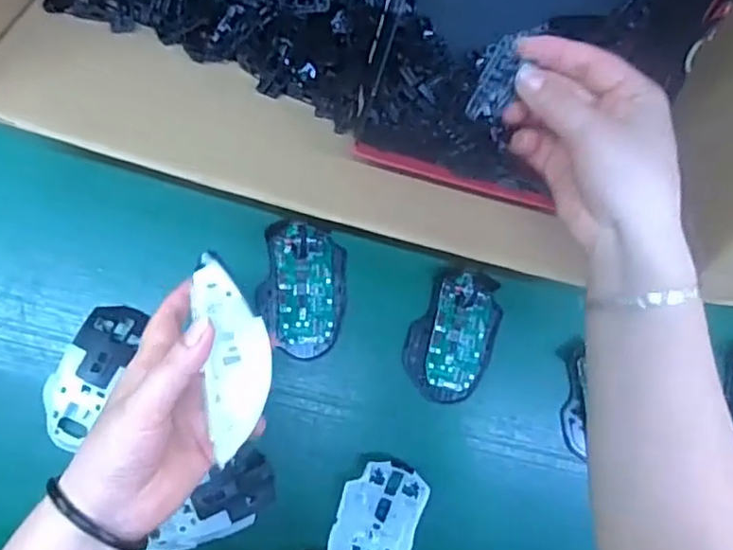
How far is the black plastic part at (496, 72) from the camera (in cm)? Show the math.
Edge pixels: (507, 34), (484, 121)
True size: about 5.0 cm
Size in pixels = sqrt((507 - 484)^2 + (121 - 34)^2) = 90 px
Focal length: about 630 px
Depth = focal length * true size / size in pixels = 630 * 5.0 / 90 = 35.0 cm
